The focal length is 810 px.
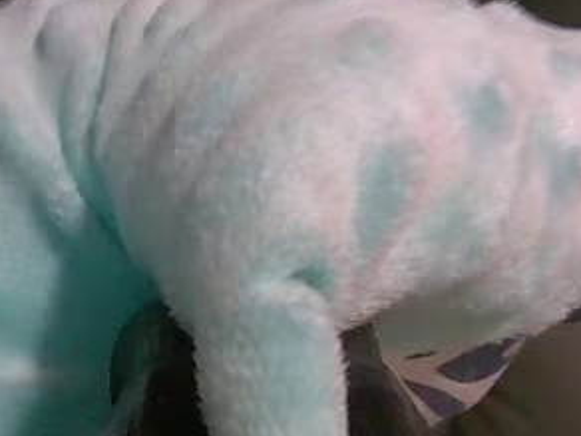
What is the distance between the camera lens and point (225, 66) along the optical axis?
0.317ft

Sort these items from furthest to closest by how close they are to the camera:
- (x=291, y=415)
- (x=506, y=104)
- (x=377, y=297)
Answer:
(x=506, y=104), (x=377, y=297), (x=291, y=415)

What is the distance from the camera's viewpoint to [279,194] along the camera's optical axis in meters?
0.072

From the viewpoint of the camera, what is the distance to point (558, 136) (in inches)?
4.68

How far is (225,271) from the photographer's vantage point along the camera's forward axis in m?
0.069

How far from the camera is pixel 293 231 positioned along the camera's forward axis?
71 millimetres

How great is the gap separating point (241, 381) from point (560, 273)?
7.1 centimetres

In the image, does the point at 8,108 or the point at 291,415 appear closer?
the point at 291,415

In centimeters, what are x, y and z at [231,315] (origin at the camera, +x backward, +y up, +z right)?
(-6.6, -0.8, -0.5)

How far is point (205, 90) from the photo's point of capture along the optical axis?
0.303 ft

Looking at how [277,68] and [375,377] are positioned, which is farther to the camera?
[277,68]

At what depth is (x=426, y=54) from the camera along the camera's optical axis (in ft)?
0.337

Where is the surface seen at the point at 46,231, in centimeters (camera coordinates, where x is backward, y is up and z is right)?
(-10.2, -0.2, -3.2)

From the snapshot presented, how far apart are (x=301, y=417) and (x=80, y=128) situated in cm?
6.2

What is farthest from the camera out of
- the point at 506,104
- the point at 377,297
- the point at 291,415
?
the point at 506,104

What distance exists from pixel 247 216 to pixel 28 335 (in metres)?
0.041

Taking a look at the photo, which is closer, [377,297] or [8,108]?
[377,297]

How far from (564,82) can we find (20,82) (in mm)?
82

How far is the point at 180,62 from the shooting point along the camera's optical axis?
0.108 meters

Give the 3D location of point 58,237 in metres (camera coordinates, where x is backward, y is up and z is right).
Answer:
(-0.102, -0.003, -0.030)

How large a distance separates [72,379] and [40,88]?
0.151 ft

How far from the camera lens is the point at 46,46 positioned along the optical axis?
0.126 metres
